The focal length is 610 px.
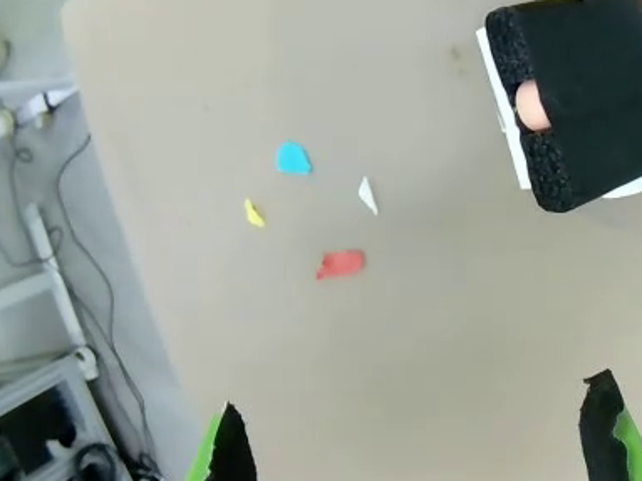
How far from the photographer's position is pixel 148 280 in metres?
0.518

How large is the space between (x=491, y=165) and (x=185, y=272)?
10.42 inches

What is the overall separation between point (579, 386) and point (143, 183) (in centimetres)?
37.2

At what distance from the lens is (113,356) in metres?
1.794

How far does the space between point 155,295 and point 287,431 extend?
16.3 centimetres

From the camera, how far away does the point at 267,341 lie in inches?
18.86

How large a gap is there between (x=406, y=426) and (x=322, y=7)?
31.0 cm

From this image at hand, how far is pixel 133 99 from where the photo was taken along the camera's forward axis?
0.476m

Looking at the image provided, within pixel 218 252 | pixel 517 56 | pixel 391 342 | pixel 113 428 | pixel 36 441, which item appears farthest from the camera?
pixel 113 428

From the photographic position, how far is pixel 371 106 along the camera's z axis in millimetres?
393

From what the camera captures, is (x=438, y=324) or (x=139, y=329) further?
(x=139, y=329)

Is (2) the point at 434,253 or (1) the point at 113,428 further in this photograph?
(1) the point at 113,428

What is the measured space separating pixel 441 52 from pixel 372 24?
0.050 m

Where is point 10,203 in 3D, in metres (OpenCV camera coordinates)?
(-1.041, -0.113, 1.862)

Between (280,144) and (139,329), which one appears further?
(139,329)

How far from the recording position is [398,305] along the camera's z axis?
423 millimetres

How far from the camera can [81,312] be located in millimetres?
1813

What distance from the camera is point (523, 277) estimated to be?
14.94 inches

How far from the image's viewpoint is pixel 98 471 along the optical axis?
1.700m

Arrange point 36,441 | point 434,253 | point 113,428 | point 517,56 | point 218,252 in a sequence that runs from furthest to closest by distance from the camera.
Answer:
point 113,428 → point 36,441 → point 218,252 → point 434,253 → point 517,56

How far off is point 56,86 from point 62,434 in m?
1.054

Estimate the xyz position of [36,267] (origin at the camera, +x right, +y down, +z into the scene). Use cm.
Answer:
(-93.9, 9.5, 185.9)

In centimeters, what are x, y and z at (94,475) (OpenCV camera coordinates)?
(-69.6, 71.9, 168.7)
